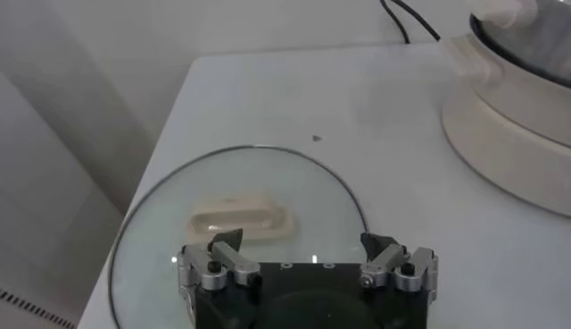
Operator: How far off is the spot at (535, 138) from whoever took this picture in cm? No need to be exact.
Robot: 30 cm.
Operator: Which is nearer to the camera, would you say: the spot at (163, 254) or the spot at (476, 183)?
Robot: The spot at (163, 254).
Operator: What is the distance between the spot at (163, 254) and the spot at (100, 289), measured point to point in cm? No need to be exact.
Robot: 7 cm.
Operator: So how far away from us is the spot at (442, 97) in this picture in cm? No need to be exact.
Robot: 49 cm.
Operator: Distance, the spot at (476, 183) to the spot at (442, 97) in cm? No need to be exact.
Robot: 19 cm.
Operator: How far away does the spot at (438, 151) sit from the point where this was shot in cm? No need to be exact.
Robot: 41 cm.
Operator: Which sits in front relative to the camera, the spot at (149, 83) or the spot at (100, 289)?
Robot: The spot at (100, 289).
